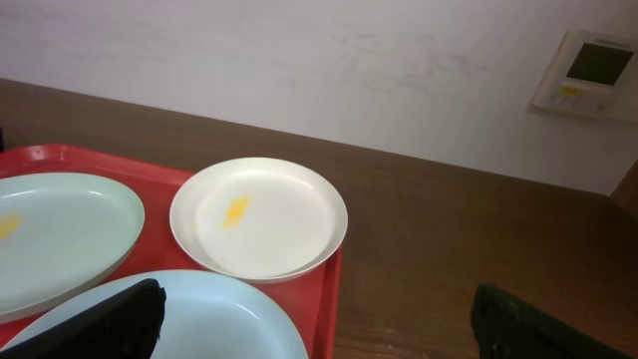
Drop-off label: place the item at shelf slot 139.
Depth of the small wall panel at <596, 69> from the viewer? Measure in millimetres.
517 millimeters
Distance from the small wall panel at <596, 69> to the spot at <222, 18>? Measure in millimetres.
615 millimeters
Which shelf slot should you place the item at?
Shelf slot 139
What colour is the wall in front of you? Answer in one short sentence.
The wall is white.
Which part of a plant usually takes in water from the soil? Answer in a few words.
The roots
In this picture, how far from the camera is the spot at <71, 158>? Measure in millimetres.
411 millimeters
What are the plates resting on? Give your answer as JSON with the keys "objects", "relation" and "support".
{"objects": "plates", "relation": "on", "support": "red tray"}
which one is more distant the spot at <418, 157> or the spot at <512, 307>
the spot at <418, 157>
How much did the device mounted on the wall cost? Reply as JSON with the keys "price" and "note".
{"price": null, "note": "The price can't be told from the photo."}
